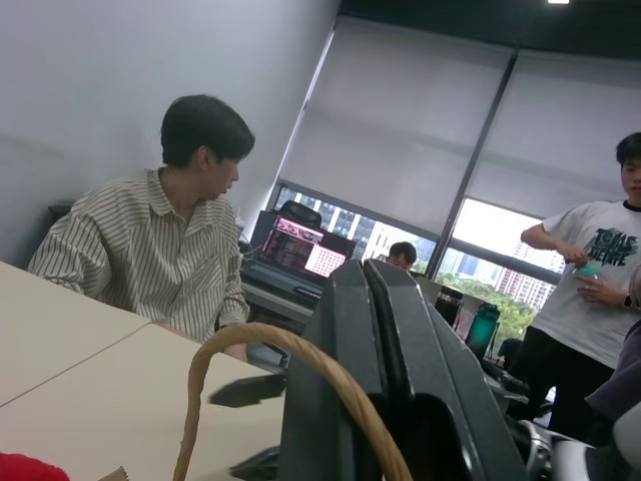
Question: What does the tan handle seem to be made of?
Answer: Twisted paper cord

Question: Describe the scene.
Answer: This is a tilted view of an office with pale tables, a computer screen and large windows with blinds partly lowered. A person in a striped shirt sits at the left looking away, another stands at the right in a white T-shirt, and a third is partly hidden in the background. Dark gripper parts and a curved tan handle fill the foreground.

Question: Please give distance of the point at column 133, row 322 from the striped shirt seen at column 150, row 256. Answer in cm. Format: JSON
Answer: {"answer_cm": 37.4}

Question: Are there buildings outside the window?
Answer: Yes, several tall ones

